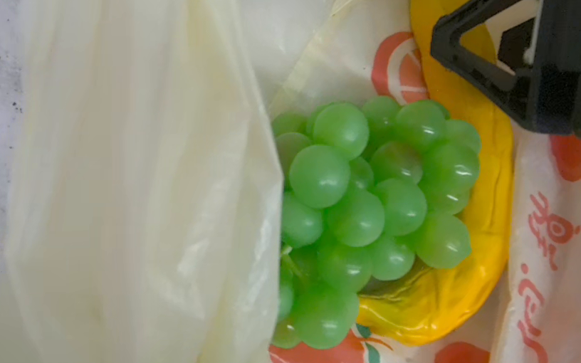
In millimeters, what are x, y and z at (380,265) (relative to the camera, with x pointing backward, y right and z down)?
(-173, 29, 27)

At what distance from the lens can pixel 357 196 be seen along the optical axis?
0.164m

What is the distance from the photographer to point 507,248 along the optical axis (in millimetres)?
227

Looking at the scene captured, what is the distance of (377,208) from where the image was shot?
0.165m

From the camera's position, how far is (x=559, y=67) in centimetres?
17.0

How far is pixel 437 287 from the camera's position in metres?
0.214

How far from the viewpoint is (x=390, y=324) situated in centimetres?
20.7

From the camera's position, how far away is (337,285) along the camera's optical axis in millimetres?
167

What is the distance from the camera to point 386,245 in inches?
6.81

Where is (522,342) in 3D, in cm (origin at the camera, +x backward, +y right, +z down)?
(-21.9, 9.2, 6.1)

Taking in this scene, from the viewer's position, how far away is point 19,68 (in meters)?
0.169

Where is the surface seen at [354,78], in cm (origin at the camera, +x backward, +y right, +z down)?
(-24.5, 2.9, -4.8)
